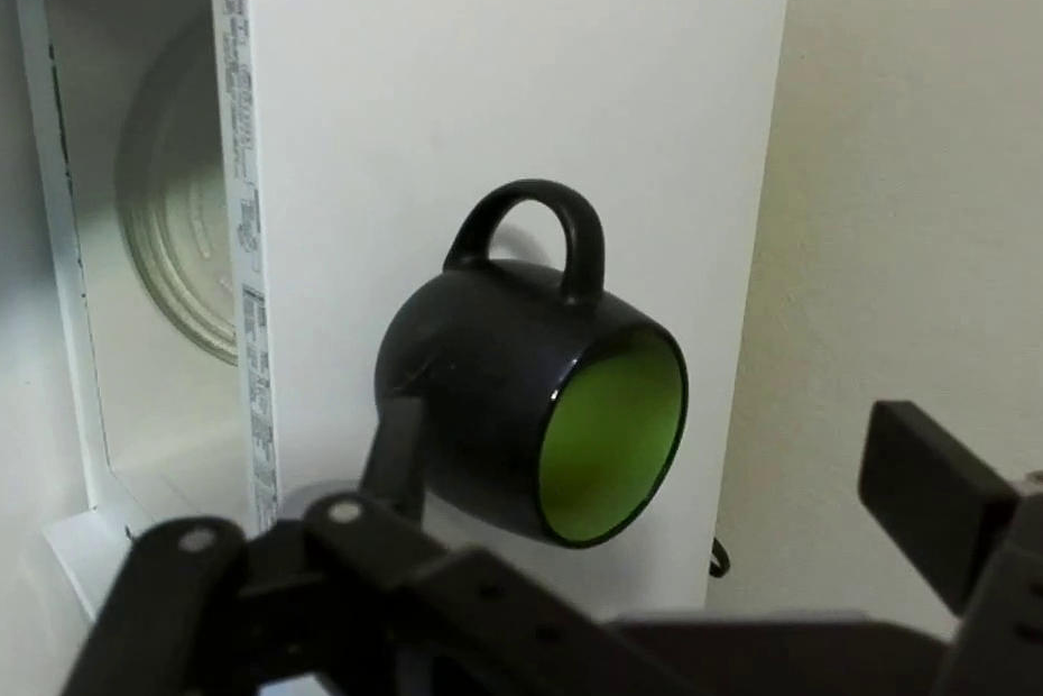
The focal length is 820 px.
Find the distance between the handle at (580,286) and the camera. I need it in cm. 31.0 cm.
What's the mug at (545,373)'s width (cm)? 12.3 cm.
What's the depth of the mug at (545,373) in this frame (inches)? 11.3 in.
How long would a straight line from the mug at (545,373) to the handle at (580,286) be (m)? 0.042 m.
